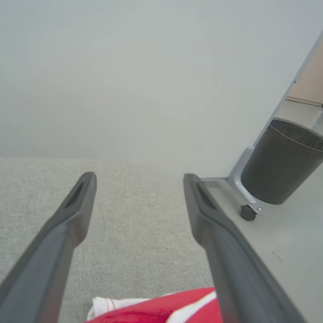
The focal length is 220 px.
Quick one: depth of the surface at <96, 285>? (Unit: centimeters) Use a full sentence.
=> Looking through the camera, the surface at <96, 285> is about 18.5 centimeters away.
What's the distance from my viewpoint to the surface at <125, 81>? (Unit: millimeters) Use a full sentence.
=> Relative to the camera, the surface at <125, 81> sits at a depth of 546 millimeters.
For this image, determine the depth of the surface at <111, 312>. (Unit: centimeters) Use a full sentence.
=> Seen from the camera, the surface at <111, 312> lies at a depth of 16.0 centimeters.
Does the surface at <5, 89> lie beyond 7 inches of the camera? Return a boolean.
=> True
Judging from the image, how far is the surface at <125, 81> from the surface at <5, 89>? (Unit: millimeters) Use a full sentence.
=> The actual distance between the surface at <125, 81> and the surface at <5, 89> is close to 274 millimeters.
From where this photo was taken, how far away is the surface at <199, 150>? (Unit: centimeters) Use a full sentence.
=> The z-distance from the camera to the surface at <199, 150> is 79.5 centimeters.
